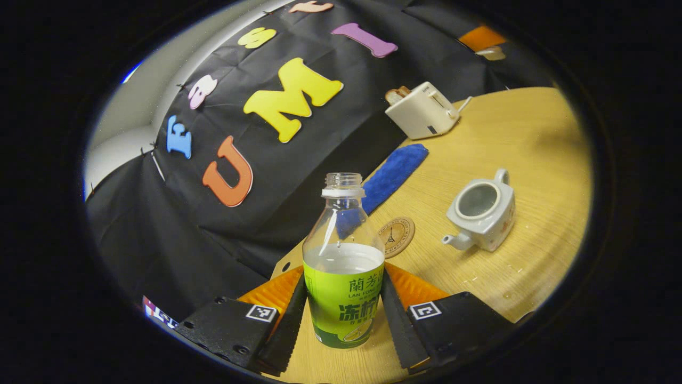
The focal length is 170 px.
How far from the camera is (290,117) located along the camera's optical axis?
0.478 meters

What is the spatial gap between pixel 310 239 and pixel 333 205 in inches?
1.18

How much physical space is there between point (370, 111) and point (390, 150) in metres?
0.165

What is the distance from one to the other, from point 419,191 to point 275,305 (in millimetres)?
284

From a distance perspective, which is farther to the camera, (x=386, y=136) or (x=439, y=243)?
(x=386, y=136)

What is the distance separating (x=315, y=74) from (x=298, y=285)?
629 millimetres

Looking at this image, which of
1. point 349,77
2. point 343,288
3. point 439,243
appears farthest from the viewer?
point 349,77

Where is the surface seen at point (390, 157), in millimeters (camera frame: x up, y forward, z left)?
(120, 455, -140)

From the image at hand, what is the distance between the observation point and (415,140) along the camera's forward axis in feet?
1.584

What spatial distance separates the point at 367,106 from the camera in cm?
47.8

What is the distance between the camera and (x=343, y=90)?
45.7 cm

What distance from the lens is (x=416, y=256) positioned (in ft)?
0.577

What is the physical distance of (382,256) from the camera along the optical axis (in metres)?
0.102

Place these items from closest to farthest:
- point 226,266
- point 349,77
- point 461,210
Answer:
1. point 461,210
2. point 349,77
3. point 226,266

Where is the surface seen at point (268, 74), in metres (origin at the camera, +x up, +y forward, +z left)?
(0.487, 0.417, 0.257)

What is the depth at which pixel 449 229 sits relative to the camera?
168 millimetres

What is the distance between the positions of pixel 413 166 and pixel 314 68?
496 mm

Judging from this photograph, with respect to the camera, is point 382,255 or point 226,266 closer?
point 382,255

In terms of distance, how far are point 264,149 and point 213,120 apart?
1.017 ft

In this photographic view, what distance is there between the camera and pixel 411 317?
0.179 feet

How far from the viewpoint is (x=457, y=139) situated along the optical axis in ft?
0.927

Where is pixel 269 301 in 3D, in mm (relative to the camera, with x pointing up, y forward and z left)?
(-69, 73, 41)

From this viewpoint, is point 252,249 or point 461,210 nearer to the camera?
point 461,210
